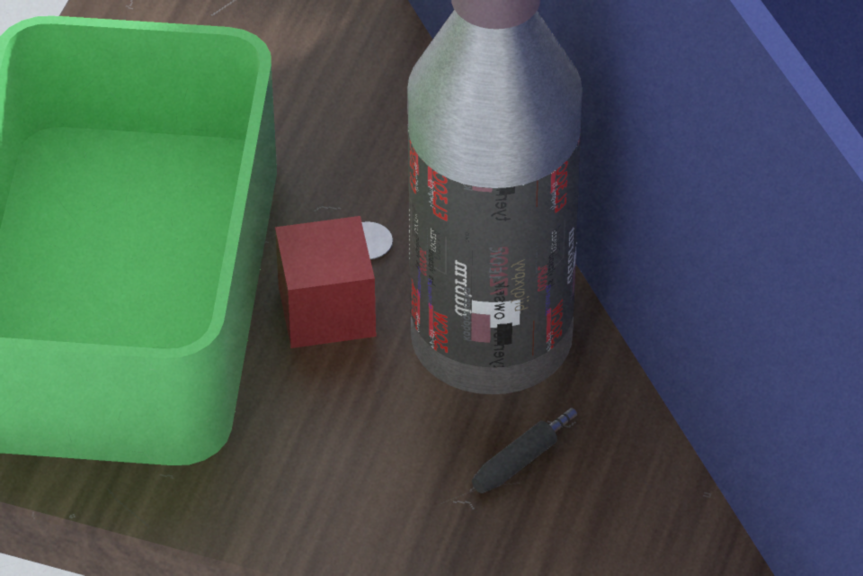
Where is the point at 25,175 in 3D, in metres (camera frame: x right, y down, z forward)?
(-0.157, -0.044, 1.338)

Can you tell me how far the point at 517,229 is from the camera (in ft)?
3.94

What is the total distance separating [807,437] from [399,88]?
0.986ft

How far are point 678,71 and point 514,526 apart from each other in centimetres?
18.2

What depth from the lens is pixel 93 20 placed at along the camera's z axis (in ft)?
4.32

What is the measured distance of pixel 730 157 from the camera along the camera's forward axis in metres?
1.13

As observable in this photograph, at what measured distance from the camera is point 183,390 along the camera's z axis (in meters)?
1.21

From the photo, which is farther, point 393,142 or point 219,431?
point 393,142

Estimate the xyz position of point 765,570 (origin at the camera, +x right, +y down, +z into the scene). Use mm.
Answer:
(117, 99, 1210)

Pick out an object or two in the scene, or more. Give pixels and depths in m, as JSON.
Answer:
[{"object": "block", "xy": [325, 282], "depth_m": 1.260}, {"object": "bin", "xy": [129, 234], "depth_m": 1.316}]

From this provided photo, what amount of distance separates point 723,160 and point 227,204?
0.854 feet

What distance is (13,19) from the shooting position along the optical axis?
8.213ft

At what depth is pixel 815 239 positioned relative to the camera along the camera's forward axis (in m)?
1.08

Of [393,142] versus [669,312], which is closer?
[669,312]

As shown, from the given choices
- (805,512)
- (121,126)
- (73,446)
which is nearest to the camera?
(805,512)

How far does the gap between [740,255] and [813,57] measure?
0.833 ft

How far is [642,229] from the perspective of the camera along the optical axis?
122.7cm

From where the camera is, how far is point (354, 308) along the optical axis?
1.27m
